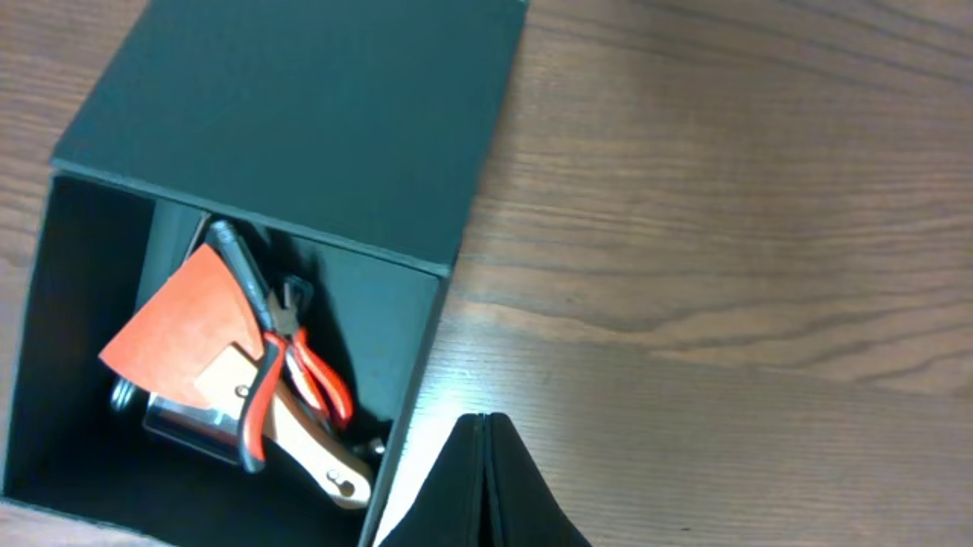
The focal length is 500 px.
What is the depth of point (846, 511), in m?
0.343
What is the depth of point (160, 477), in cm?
29.7
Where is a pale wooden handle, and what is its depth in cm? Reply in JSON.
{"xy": [339, 471], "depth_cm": 30.0}
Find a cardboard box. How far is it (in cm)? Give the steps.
Location: (292, 114)
Edge pixels: (51, 193), (443, 299)
Size in the image = √((443 − 51)² + (299 − 193)²) = 406 px
Physical size ≈ 19.9 cm
Depth = focal length × physical size / size in the image = 500 × 19.9 / 406 = 24.5 cm
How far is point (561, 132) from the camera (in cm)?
31.1
